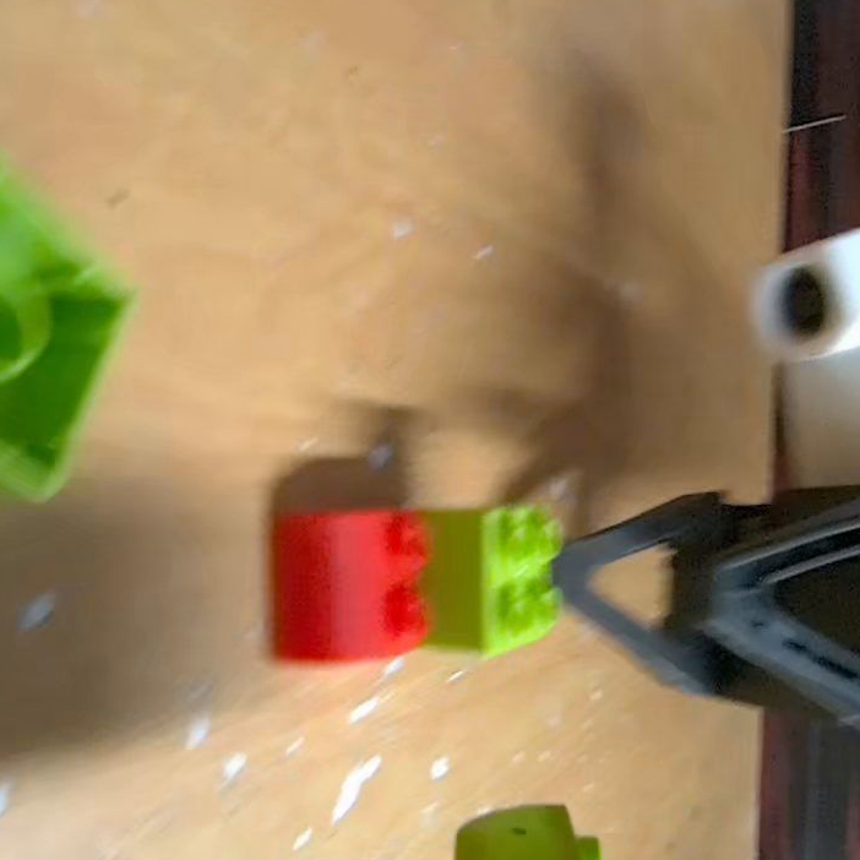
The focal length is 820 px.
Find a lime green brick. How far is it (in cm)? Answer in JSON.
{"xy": [489, 587], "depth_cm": 18.9}
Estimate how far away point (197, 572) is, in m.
0.168
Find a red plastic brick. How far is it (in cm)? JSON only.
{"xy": [349, 608], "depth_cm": 18.1}
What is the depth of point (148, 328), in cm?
15.5
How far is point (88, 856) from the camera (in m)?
0.150
